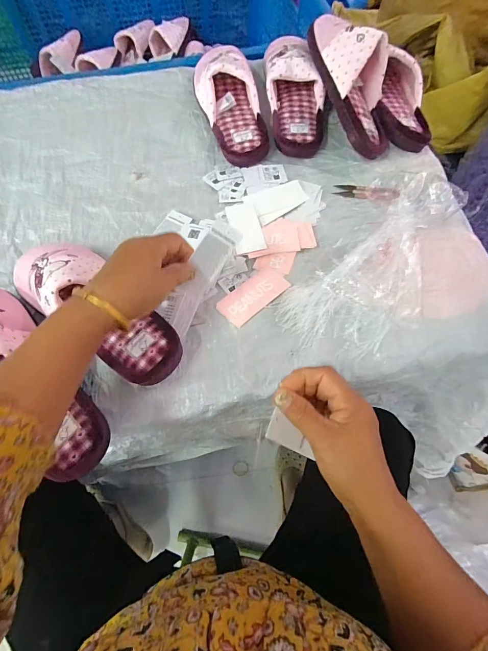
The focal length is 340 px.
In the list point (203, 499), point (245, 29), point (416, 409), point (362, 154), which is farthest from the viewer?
point (245, 29)

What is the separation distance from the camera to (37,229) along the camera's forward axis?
1.676 feet

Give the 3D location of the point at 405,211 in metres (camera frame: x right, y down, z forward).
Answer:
(0.222, -0.157, 0.461)

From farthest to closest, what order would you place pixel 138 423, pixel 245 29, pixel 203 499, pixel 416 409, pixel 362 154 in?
1. pixel 245 29
2. pixel 203 499
3. pixel 416 409
4. pixel 362 154
5. pixel 138 423

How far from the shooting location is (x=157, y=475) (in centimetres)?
83.3

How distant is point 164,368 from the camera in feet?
1.277

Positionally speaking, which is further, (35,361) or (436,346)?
(436,346)

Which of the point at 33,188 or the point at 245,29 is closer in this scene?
the point at 33,188

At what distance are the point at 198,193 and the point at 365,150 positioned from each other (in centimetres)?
27.3

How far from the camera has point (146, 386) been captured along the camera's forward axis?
404 mm

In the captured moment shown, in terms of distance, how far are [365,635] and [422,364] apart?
28.7 centimetres

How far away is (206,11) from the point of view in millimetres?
1129

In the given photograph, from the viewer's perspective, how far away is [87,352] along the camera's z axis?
300 mm

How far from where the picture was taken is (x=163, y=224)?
50.7 cm

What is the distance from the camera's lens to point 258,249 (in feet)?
1.593

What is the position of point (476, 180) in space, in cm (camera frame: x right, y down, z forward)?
(60.7, -37.9, 87.4)

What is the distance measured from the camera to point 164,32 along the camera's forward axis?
0.975m

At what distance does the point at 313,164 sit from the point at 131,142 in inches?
12.27

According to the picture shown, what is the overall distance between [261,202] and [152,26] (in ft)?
2.958

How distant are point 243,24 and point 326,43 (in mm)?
910

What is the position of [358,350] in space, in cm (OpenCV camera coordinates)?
(14.1, 3.0, 41.2)

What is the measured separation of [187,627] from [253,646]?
0.052 meters

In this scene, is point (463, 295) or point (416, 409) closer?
point (463, 295)
